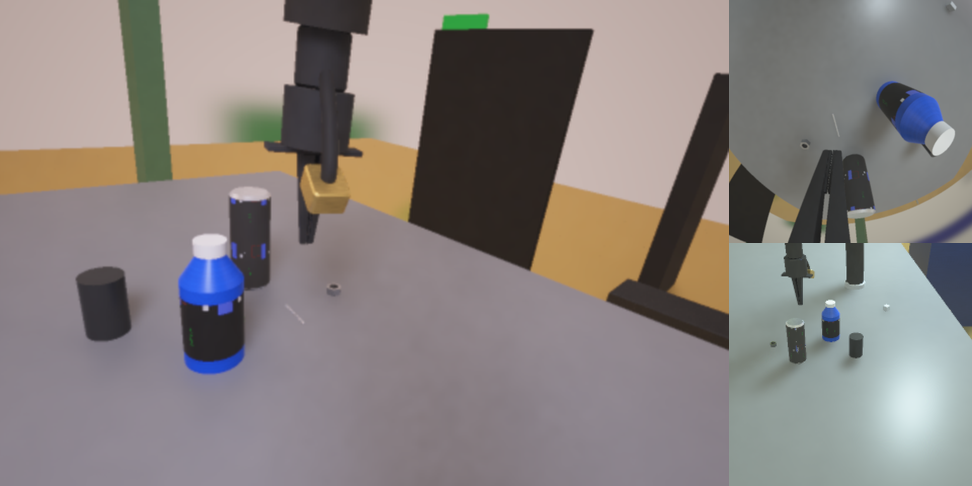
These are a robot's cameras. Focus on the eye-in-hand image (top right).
From the camera's viewpoint, is the bottle at pixel 915,116 closer in than the nut at pixel 804,145? True or false? -> True.
The nut at pixel 804,145 and the bottle at pixel 915,116: distance? -> I'd say 8.3 in.
the camera and the can at pixel 857,187 more than 3.6 in apart? True or false? -> True.
